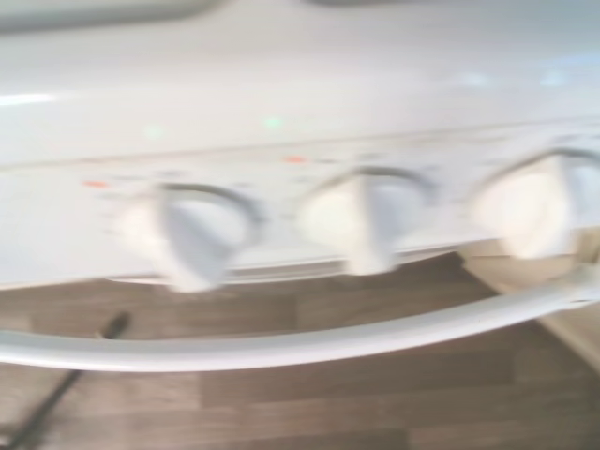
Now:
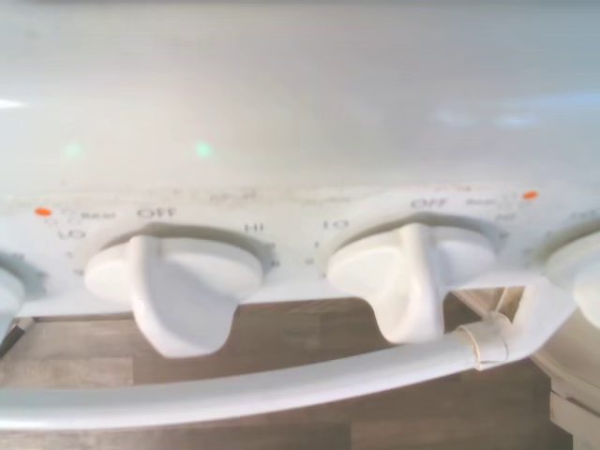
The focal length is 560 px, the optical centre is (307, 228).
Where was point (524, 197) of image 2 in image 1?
out of view
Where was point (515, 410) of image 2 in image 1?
[570, 410]
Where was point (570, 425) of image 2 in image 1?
out of view
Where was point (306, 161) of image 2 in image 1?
[489, 104]
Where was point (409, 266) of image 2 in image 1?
[552, 186]
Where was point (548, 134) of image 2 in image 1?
out of view
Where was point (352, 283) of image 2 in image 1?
[495, 214]
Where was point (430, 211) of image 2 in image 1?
[564, 146]
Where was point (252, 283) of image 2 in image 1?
[422, 215]
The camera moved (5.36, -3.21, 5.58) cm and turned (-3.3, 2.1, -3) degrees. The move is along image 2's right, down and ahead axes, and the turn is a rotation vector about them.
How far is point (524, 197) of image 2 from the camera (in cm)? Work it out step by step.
Match in image 1: out of view, so can't triangulate
Depth by eye: about 14.7 cm
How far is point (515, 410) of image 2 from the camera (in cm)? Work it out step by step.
Match in image 1: (570, 410)
Lens distortion: small
Without the rotation = (570, 410) rotated by (3.3, -2.1, 3) degrees = (532, 385)
Shift in y = 385 - 410 = -25 px
Pixels from centre = 385 - 228 = 157 px
Depth = (focal length * move down - pixels from centre * move ahead) / shift = (560 * (-3.21) - 157 * 5.58) / (-25) = (-1797.6 - 876.06) / (-25) = -2673.66 / (-25) = 106.9 cm
